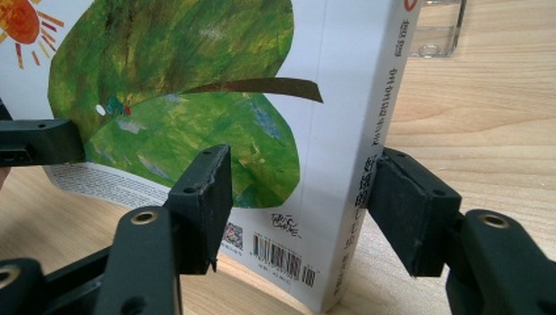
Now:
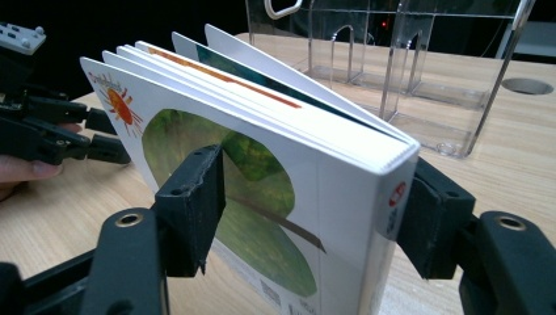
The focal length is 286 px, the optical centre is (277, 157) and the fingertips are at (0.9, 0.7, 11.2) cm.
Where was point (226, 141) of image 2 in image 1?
[138, 68]
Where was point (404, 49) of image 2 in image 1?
out of view
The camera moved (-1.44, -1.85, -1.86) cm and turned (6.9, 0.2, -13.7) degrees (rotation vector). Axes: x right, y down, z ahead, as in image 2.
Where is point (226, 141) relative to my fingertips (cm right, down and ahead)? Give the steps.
Same point in image 1: (138, 68)
Lens distortion: small
With the camera's turn undone = (138, 68) rotated by (-6.9, -0.2, 13.7) degrees = (162, 75)
Parallax in y = 75 - 141 = -66 px
Pixels from centre = 75 - 157 = -82 px
Depth = (focal length · move down - pixels from centre · move ahead) / parallax = (286 · (-1.85) - (-82) · (-1.86)) / (-66) = (-529.1 - 152.52) / (-66) = -681.62 / (-66) = 10.3 cm
Right of the camera = (x - centre x) · depth / focal length = (226 - 277) · 10.3 / 286 = -1.8 cm
Down from the camera = (y - centre y) · depth / focal length = (141 - 157) · 10.3 / 286 = -0.6 cm
Offset = (right, down, depth) - fingertips = (-1.8, -0.6, 10.3) - (0.9, 0.7, 11.2) = (-2.7, -1.3, -0.9) cm
Would the fingertips close on that exact spot? maybe
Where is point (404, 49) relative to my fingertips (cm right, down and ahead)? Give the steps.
Same point in image 1: out of view, so can't triangulate
Depth by eye ≈ 26.4 cm
Right of the camera ≈ 11.8 cm
Down from the camera ≈ -10.1 cm
Offset = (right, down, depth) - fingertips = (11.8, -10.1, 26.4) - (0.9, 0.7, 11.2) = (10.9, -10.8, 15.2) cm
Would the fingertips close on that exact spot? no
